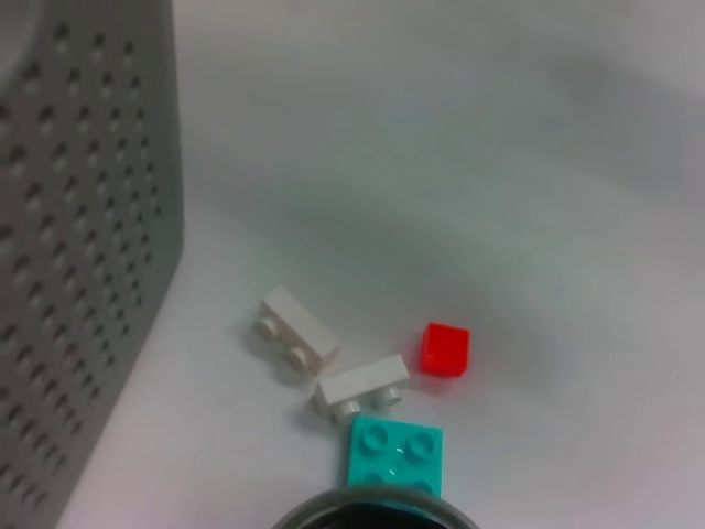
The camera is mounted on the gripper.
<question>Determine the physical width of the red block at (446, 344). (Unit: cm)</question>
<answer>1.7 centimetres</answer>
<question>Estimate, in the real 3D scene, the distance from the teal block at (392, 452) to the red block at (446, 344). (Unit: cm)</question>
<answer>4.5 centimetres</answer>
